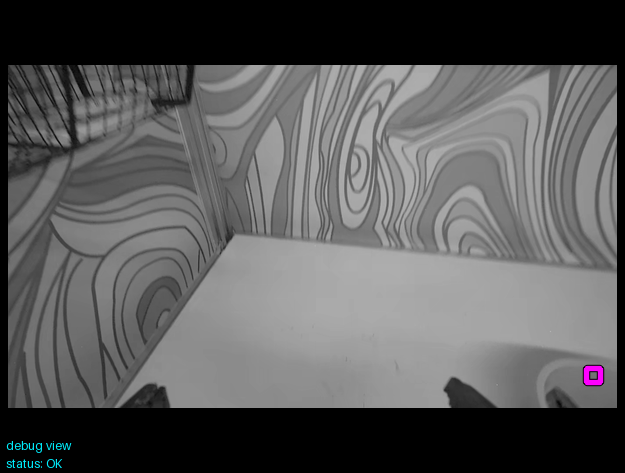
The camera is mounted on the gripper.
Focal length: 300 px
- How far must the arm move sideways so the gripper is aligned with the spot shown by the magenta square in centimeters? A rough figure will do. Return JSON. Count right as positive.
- {"right_cm": 27}
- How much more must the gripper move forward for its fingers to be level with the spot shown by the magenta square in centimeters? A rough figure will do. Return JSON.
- {"result_cm": 12}
